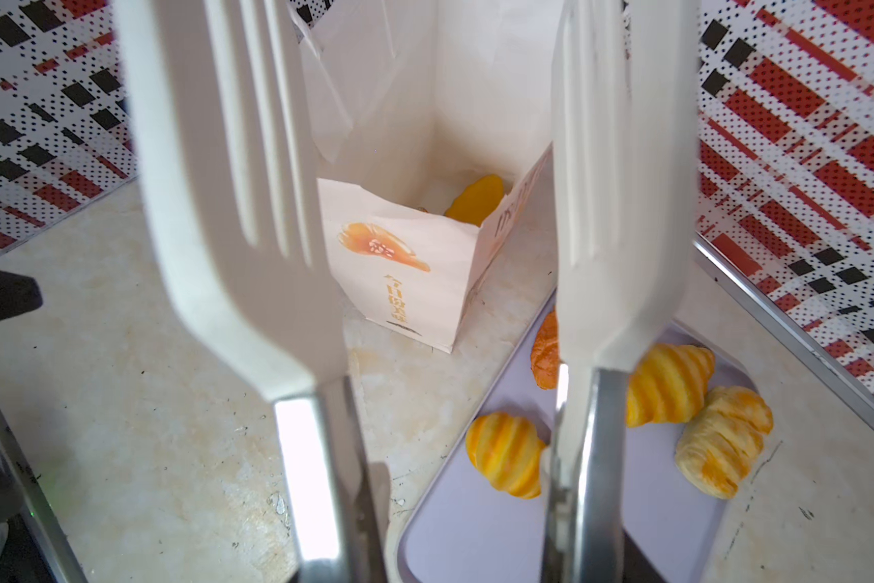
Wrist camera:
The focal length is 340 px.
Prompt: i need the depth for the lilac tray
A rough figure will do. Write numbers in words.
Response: Three hundred forty millimetres.

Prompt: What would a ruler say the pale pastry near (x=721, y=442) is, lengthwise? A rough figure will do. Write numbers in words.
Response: One hundred twelve millimetres.

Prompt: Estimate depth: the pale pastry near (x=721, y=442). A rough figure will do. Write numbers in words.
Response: Three hundred forty-six millimetres.

